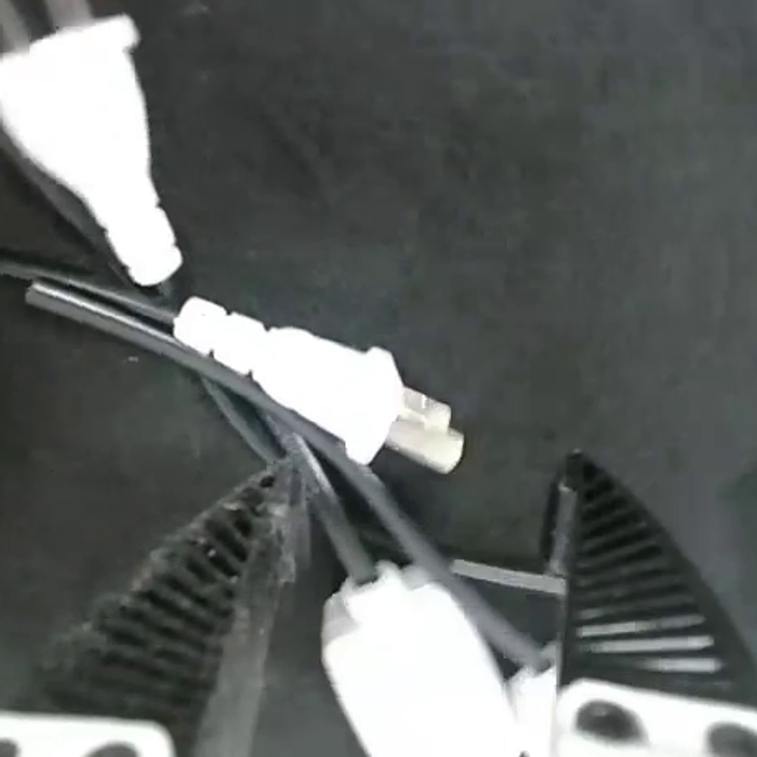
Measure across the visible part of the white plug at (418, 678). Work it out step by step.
Physical size ≈ 3.5 cm
Edge pixels: (344, 714), (488, 645)
Size in pixels = sqrt((488 - 344)^2 + (714 - 645)^2) = 160 px
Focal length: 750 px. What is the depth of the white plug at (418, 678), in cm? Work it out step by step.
Distance = focal length * physical size / size in pixels = 750 * 3.5 / 160 = 16.4 cm
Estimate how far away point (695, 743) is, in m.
0.075
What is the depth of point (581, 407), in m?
0.159
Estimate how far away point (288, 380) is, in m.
0.139
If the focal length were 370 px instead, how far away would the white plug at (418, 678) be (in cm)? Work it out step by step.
Distance = focal length * physical size / size in pixels = 370 * 3.5 / 160 = 8.1 cm
